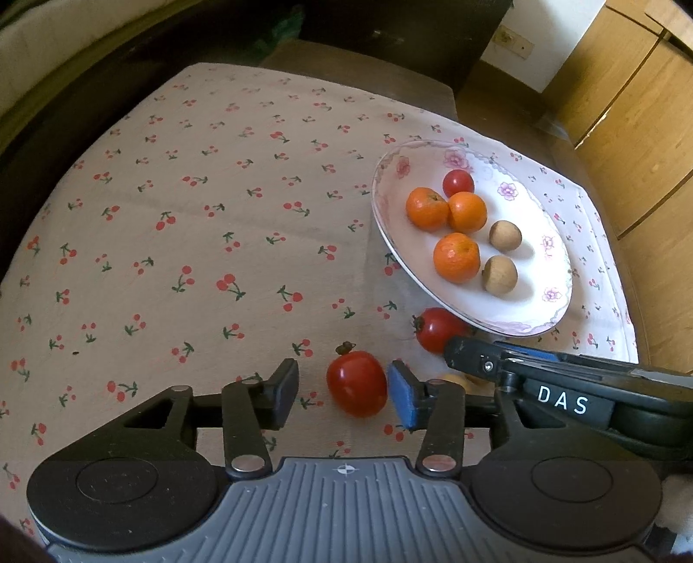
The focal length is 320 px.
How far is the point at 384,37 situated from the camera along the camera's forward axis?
72.4 centimetres

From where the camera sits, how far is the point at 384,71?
39.4 cm

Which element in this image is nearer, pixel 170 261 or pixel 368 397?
pixel 368 397

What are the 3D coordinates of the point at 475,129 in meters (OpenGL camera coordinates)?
(0.413, 0.517, -0.878)

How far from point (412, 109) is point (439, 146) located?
0.11 metres

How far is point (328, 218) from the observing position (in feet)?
0.75

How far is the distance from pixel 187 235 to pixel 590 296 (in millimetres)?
372

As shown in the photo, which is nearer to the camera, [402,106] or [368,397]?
[368,397]

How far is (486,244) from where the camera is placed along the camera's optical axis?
0.817 ft

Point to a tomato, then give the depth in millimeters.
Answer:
(356, 383), 148 millimeters

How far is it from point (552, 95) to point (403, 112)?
3.987 ft

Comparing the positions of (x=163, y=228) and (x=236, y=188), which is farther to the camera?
(x=236, y=188)

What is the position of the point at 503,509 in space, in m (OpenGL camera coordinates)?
(0.029, -0.039, -0.044)

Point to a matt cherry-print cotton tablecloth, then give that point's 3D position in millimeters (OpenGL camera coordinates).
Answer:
(195, 243), at (-97, 32, -191)

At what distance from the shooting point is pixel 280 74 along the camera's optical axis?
1.008 ft

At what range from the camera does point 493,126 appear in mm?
929

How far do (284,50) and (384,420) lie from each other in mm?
476

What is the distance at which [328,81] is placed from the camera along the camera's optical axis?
1.119 feet

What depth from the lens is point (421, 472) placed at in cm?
5.9
